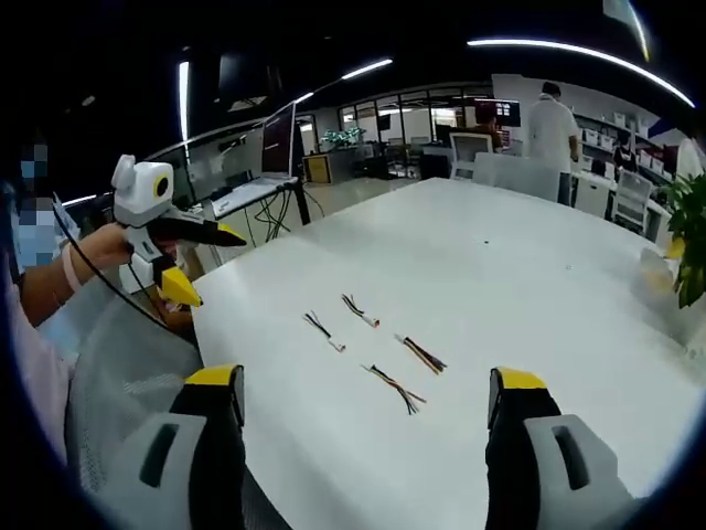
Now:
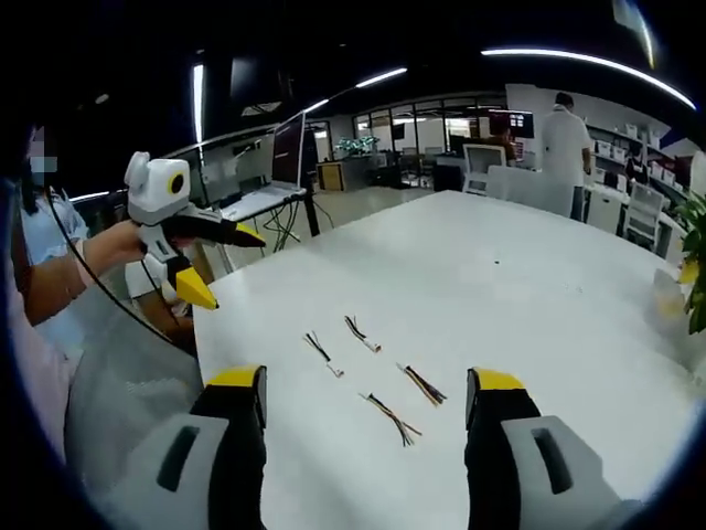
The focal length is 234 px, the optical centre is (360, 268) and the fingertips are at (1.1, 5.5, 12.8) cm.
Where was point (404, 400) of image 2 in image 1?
[405, 369]
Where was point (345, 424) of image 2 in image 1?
[350, 396]
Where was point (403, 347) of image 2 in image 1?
[400, 320]
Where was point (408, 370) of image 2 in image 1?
[407, 341]
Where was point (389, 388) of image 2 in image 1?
[390, 359]
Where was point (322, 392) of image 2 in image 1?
[325, 367]
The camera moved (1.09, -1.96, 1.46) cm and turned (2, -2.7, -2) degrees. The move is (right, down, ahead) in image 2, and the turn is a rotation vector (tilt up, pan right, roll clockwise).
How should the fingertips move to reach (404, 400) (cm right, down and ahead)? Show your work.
Match in image 1: (405, 369)
Lens distortion: too large to triangulate
Depth ≈ 23.4 cm
Right of the camera ≈ 5.0 cm
Down from the camera ≈ 15.1 cm
From the fingertips = (right, down, depth) - fingertips = (5.0, 15.1, 23.4) - (1.1, 5.5, 12.8) = (3.9, 9.6, 10.6) cm
Is that point where the fingertips would close? no
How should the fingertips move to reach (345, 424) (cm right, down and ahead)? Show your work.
Match in image 1: (350, 396)
Lens distortion: too large to triangulate
Depth ≈ 21.4 cm
Right of the camera ≈ -1.6 cm
Down from the camera ≈ 17.1 cm
From the fingertips = (right, down, depth) - fingertips = (-1.6, 17.1, 21.4) - (1.1, 5.5, 12.8) = (-2.7, 11.6, 8.6) cm
Is that point where the fingertips would close? no
